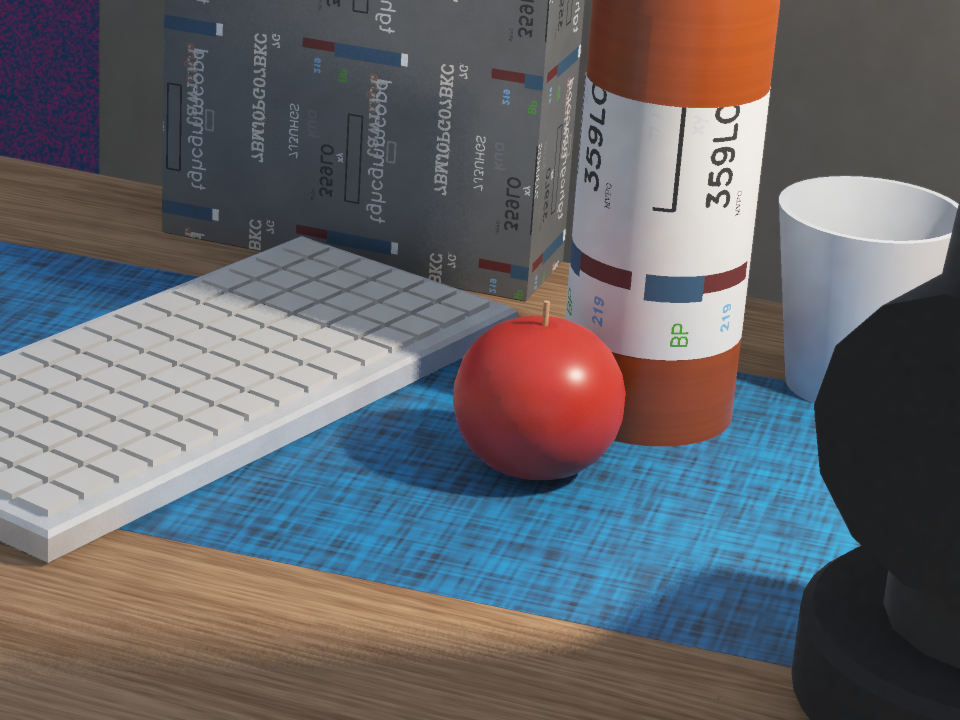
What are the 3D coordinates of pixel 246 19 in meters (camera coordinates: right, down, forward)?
(-0.111, -0.162, 1.171)

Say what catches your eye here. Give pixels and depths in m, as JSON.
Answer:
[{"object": "keyboard", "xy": [210, 383], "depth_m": 1.030}]

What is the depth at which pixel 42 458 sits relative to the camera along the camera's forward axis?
0.96m

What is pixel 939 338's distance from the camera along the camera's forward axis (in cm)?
76.7

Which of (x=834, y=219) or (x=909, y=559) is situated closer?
(x=909, y=559)

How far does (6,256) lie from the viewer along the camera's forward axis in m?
1.19

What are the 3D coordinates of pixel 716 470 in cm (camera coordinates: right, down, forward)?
(9.8, 4.6, 102.3)

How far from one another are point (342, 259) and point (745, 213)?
0.23 metres

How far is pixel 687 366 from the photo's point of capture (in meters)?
1.03

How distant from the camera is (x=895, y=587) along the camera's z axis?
839 millimetres

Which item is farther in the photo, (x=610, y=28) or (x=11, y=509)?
(x=610, y=28)

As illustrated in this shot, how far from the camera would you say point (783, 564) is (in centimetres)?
95.2

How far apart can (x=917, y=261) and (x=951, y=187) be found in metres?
0.46

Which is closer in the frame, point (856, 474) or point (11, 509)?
point (856, 474)

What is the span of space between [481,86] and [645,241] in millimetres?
173

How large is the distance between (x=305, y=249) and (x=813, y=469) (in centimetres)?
28.4

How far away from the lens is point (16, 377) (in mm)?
1025

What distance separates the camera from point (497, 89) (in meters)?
1.14
